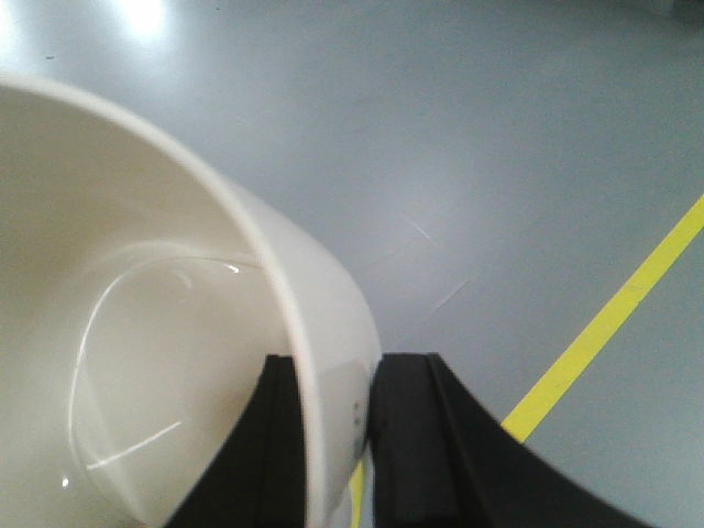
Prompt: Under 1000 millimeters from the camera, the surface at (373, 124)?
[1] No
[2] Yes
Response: [1] No

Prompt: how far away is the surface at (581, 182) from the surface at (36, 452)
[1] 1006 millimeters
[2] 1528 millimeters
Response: [2] 1528 millimeters

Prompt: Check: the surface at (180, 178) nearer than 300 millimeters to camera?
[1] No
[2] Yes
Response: [2] Yes

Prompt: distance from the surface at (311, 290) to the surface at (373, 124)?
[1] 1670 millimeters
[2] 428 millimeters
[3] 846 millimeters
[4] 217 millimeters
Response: [1] 1670 millimeters

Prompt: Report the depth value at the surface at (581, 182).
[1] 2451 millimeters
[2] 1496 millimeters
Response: [2] 1496 millimeters

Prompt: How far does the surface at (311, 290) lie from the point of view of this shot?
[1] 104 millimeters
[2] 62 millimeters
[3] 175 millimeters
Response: [1] 104 millimeters

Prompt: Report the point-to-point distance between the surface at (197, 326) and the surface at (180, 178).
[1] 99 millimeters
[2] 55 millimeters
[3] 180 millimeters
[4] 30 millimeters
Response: [2] 55 millimeters

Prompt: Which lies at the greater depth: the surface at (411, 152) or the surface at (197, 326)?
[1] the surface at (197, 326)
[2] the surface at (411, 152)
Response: [2] the surface at (411, 152)

